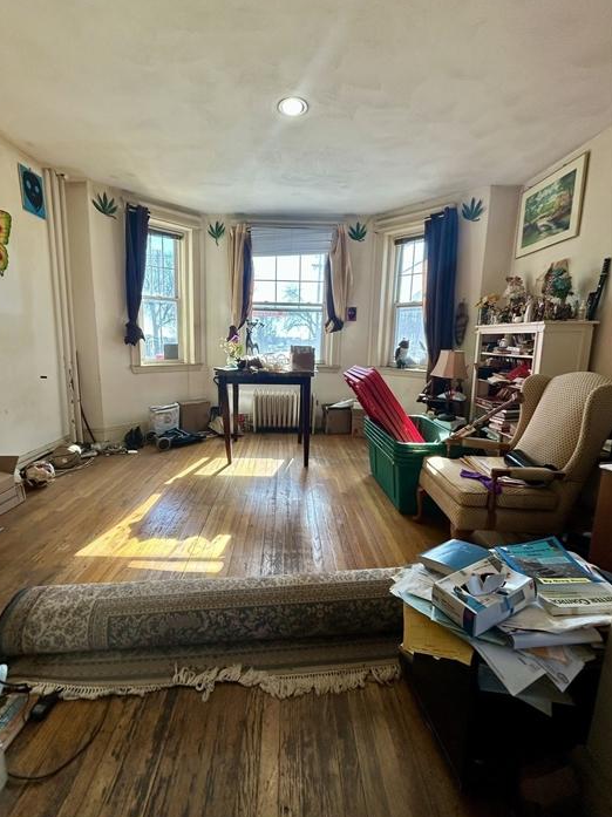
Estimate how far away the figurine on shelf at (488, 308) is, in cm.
330.4
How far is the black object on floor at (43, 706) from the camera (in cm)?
109.6
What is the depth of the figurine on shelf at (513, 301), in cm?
309.4
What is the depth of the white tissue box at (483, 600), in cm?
91.2
